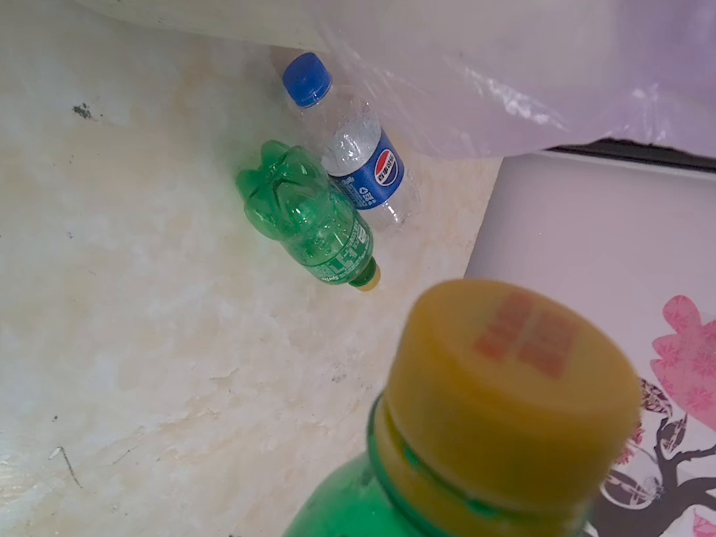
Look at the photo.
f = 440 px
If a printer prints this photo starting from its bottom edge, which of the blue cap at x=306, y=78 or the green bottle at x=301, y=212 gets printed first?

the green bottle

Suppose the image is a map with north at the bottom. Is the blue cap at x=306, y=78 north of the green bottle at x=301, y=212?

no

